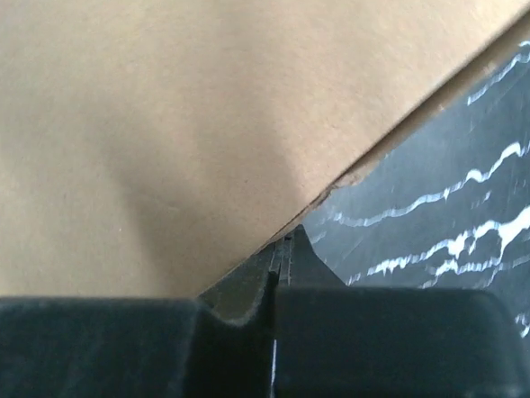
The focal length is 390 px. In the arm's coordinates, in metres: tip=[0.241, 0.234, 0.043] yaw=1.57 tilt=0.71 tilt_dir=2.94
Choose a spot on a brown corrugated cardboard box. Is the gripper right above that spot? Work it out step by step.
Brown corrugated cardboard box: pixel (160, 100)
Spot straight below the gripper: (276, 213)
Offset right in the picture ≈ -0.041 m
Offset up in the picture ≈ 0.049 m
Picture right, in the arm's axes = (cos(yaw), sin(yaw)) = (cos(1.57), sin(1.57)) = (0.001, 1.000)
Picture up, in the arm's axes = (-sin(yaw), cos(yaw)) = (-1.000, 0.001)
Move = offset right · picture right + offset up · picture up = -0.041 · (0.001, 1.000) + 0.049 · (-1.000, 0.001) = (-0.049, -0.041) m
Goal = tip + move = (0.241, 0.234) + (-0.049, -0.041) = (0.192, 0.193) m
Length of the move = √((-0.049)² + (-0.041)²) = 0.064 m
Lined up (within 0.02 m)? 0.064 ≥ 0.02, so no
